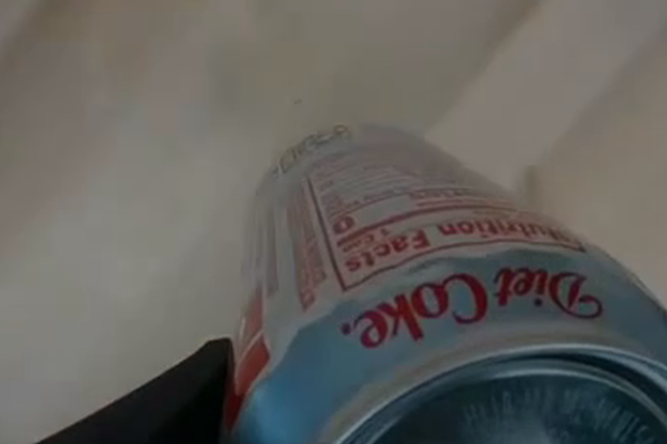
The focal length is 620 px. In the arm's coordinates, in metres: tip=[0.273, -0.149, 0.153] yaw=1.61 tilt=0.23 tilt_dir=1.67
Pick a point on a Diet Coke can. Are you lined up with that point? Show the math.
Diet Coke can: pixel (450, 398)
Where the gripper would land: (455, 380)
Offset right in the image ≈ -0.013 m
Offset up in the image ≈ 0.021 m, after correcting for the viewing angle (in raw pixels, the point is below the landing spot)
Image right, in the arm's axes = (cos(yaw), sin(yaw)) = (cos(1.61), sin(1.61)) = (-0.039, 0.999)
Image up, in the arm's axes = (-sin(yaw), cos(yaw)) = (-0.999, -0.039)
Move = offset right * image right + offset up * image up = -0.013 * (-0.039, 0.999) + 0.021 * (-0.999, -0.039) = (-0.020, -0.014) m
Target = tip + move = (0.273, -0.149) + (-0.020, -0.014) = (0.253, -0.163) m
Length of the move = sqrt((-0.020)^2 + (-0.014)^2) = 0.024 m
Lined up (within 0.02 m)? 0.024 >= 0.02, so no
